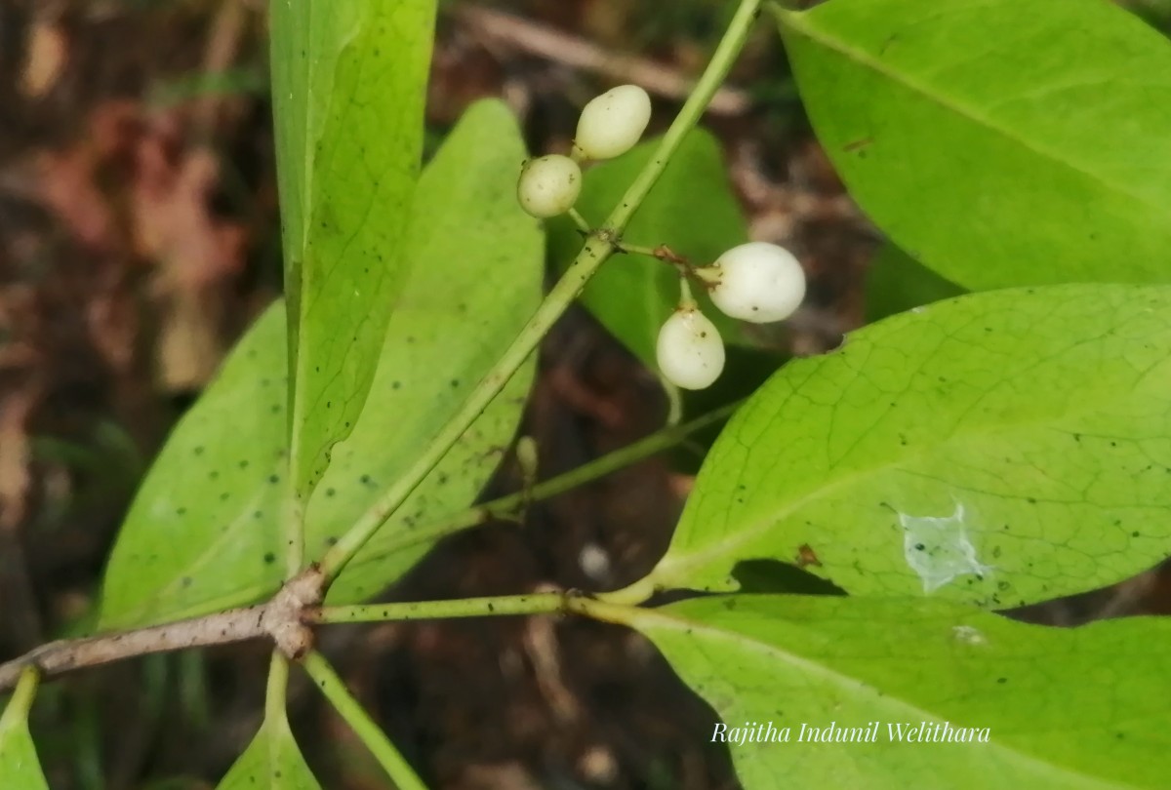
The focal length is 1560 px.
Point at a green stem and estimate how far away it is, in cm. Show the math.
Pixel: (555, 485)
Edges: (362, 562), (742, 400)
Size in pixels = √((742 - 362)² + (562 - 400)²) = 413 px
True size ≈ 4.0 cm
Depth = focal length × true size / size in pixels = 1560 × 4.0 / 413 = 15.1 cm
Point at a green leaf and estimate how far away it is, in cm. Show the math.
Pixel: (405, 406)
Edges: (124, 626), (527, 218)
Size in pixels = √((527 - 124)² + (626 - 218)²) = 573 px
True size ≈ 5.6 cm
Depth = focal length × true size / size in pixels = 1560 × 5.6 / 573 = 15.2 cm
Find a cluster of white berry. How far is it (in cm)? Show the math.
Pixel: (725, 280)
Edges: (575, 137), (753, 322)
Size in pixels = √((753 - 575)² + (322 - 137)²) = 257 px
True size ≈ 2.1 cm
Depth = focal length × true size / size in pixels = 1560 × 2.1 / 257 = 12.7 cm
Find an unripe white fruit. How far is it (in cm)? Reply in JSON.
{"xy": [756, 282], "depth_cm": 12.7}
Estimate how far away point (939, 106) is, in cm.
13.1
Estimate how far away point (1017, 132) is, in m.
0.13
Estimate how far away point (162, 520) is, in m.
0.15
